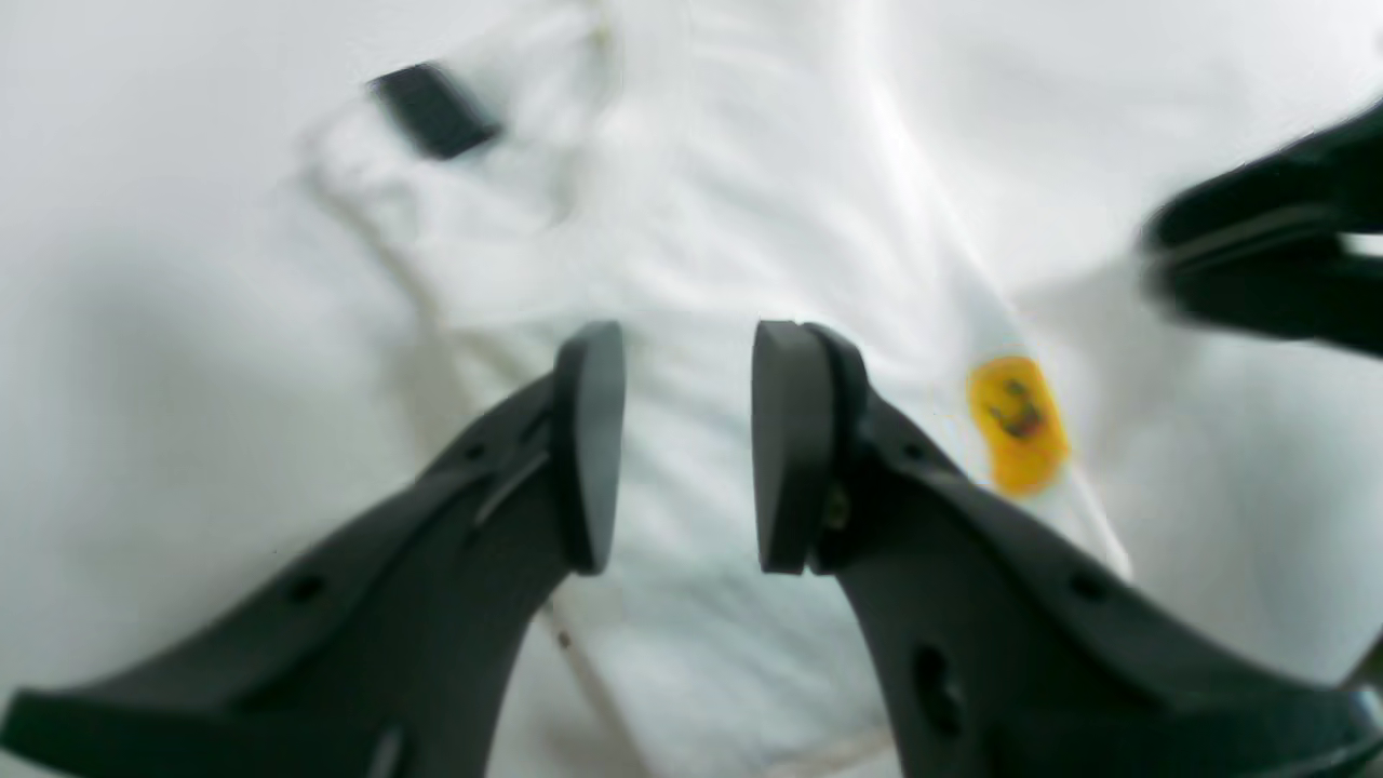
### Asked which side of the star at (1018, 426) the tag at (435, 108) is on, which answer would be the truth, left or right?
left

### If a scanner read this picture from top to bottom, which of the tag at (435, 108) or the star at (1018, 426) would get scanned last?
the star

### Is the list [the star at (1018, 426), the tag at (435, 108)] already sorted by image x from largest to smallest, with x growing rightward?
yes

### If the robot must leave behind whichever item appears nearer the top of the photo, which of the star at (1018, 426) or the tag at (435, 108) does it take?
the star

